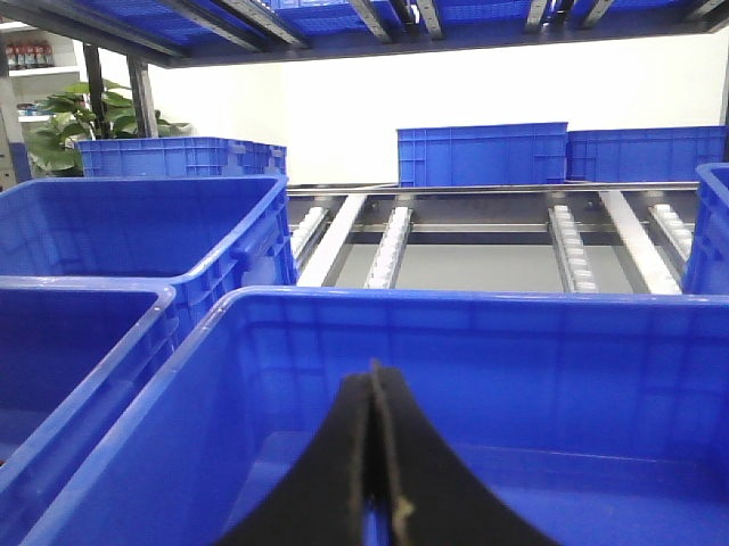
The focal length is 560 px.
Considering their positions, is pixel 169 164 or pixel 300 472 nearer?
pixel 300 472

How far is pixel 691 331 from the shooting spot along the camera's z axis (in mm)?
431

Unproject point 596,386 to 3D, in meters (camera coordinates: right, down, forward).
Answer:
(0.195, 0.104, 0.467)

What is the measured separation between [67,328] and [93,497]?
0.285m

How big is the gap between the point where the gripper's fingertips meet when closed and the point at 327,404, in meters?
0.428

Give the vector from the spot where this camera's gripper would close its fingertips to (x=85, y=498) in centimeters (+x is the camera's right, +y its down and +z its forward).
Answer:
(-15.2, 9.7, 18.9)

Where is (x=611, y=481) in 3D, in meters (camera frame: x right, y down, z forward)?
(0.210, 0.186, 0.474)

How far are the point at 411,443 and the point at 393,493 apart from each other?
0.011 m

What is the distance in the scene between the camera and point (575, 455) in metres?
0.501

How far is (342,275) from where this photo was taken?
96.4 cm

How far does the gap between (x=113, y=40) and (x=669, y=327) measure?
1.908m

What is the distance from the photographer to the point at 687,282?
718 mm

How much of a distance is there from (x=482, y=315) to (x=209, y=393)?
226mm

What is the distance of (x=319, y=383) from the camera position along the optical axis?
520 mm

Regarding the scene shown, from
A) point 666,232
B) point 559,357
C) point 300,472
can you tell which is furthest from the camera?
point 666,232

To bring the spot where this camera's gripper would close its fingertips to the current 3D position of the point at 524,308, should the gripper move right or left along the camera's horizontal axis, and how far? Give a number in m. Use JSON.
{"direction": "right", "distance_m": 0.127}

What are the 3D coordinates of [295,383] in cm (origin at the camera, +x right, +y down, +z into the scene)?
(-6.1, 11.6, 52.6)

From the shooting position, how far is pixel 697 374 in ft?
1.463

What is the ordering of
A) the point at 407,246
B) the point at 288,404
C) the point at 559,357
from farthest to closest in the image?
the point at 407,246
the point at 288,404
the point at 559,357

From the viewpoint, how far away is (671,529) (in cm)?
43.2

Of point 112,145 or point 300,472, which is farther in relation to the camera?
point 112,145

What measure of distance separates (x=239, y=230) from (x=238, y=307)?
0.163m

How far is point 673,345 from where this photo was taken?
43.9 centimetres

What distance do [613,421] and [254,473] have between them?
318 mm

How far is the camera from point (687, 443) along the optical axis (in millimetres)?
475

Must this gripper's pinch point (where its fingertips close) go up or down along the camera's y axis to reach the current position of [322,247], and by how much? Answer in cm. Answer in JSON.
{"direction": "up", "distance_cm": 5.3}
